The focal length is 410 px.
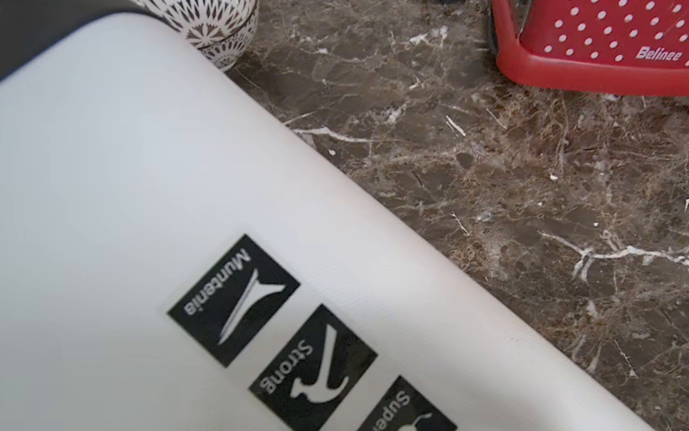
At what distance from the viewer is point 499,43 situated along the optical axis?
0.400 meters

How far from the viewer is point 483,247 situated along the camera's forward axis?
34.4 cm

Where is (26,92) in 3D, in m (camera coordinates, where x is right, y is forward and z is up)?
(-0.094, 0.158, 0.033)

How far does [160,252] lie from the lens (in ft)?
0.442

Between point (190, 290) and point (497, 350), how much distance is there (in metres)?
0.090

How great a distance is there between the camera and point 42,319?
0.434ft

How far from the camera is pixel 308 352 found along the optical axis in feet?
0.385

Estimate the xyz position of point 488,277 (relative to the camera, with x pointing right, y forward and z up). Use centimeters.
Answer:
(12.3, 33.2, -4.9)

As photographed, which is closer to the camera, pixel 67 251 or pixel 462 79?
pixel 67 251

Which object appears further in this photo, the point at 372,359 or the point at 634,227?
the point at 634,227

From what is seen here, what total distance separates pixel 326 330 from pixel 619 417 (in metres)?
0.089

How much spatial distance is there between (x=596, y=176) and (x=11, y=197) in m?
0.401

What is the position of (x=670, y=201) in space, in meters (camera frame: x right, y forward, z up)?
(0.312, 0.348, 0.016)

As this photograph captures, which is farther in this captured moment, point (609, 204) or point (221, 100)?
point (609, 204)

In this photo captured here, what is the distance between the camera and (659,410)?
27.5cm

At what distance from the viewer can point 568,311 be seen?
0.314 meters

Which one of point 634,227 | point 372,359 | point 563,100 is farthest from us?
point 563,100

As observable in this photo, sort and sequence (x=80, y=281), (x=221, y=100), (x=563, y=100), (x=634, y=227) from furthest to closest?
(x=563, y=100), (x=634, y=227), (x=221, y=100), (x=80, y=281)

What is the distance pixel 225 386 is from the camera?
0.389ft

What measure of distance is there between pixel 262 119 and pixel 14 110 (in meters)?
0.072

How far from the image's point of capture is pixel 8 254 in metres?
0.141

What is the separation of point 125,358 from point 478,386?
0.098 meters

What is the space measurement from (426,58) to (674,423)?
383 mm
